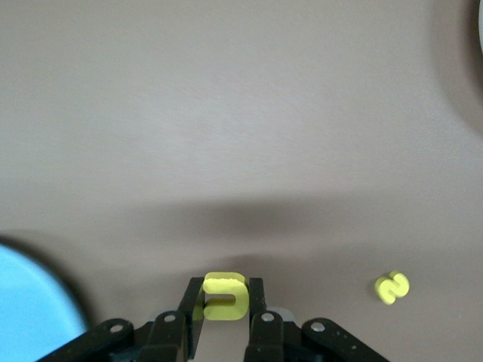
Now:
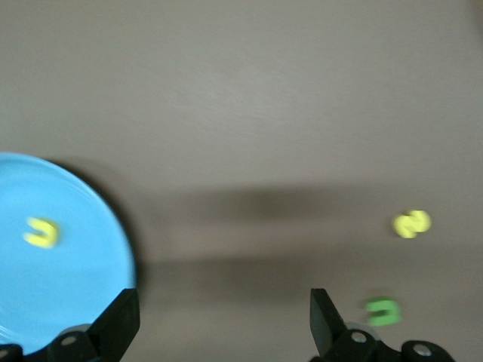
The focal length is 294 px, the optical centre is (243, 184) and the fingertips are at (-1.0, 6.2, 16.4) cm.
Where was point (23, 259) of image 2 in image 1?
out of view
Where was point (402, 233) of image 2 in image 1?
[384, 298]
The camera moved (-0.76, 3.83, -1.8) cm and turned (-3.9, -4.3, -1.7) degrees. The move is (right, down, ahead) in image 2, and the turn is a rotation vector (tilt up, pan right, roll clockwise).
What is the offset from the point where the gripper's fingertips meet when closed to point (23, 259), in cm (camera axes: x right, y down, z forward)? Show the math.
In image 1: out of view, so can't triangulate
Estimated depth ≈ 26.5 cm
Right of the camera ≈ -20.2 cm
Down from the camera ≈ 6.9 cm
Offset = (right, down, depth) - fingertips = (-20.2, 6.9, 26.5) - (-1.0, 6.2, 16.4) = (-19.2, 0.7, 10.1) cm
If I closed now, would that point be between the fingertips? no
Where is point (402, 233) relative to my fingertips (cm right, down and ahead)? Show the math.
In image 1: (384, 298)
Lens distortion: small
Without the rotation = (384, 298) rotated by (3.9, 4.3, 1.7) degrees = (405, 284)
Shift in y = 284 - 233 = 51 px
Pixels from centre = 284 - 184 = 100 px
Depth = (focal length * move down - pixels from centre * move ahead) / shift = (294 * 3.83 - 100 * (-1.8)) / 51 = (1126.02 - (-180)) / 51 = 1306.02 / 51 = 25.6 cm
Right of the camera = (x - centre x) * depth / focal length = (402 - 243) * 25.6 / 294 = 13.8 cm
Down from the camera = (y - centre y) * depth / focal length = (233 - 184) * 25.6 / 294 = 4.3 cm
Offset = (right, down, depth) - fingertips = (13.8, 4.3, 25.6) - (-1.0, 6.2, 16.4) = (14.8, -1.9, 9.2) cm
If I closed now, would that point be between the fingertips? no
